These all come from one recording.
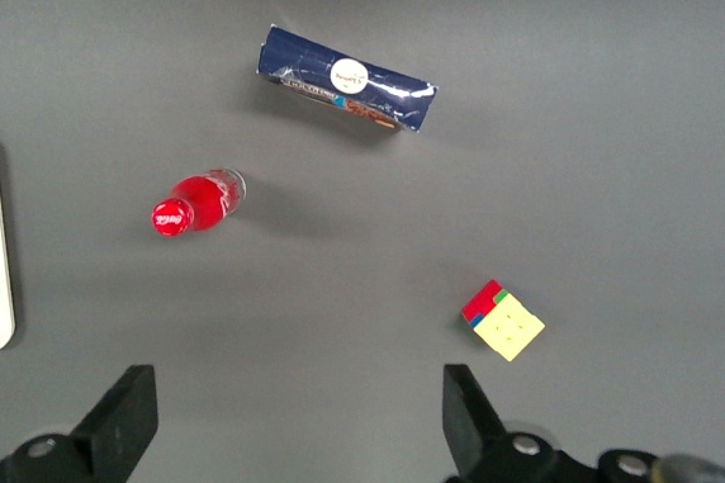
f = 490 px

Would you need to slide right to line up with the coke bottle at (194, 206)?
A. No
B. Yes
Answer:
A.
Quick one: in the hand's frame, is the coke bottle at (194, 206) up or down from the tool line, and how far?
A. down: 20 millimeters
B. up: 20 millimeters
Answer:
B.
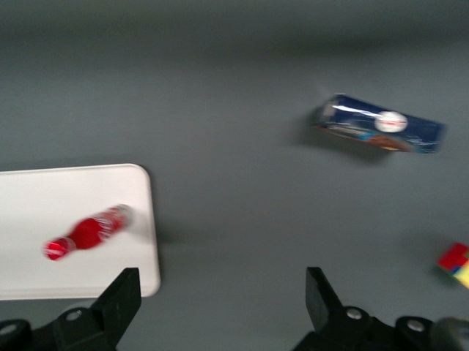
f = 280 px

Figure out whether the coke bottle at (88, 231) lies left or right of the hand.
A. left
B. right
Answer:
A.
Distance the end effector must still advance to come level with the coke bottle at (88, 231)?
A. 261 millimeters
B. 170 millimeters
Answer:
A.
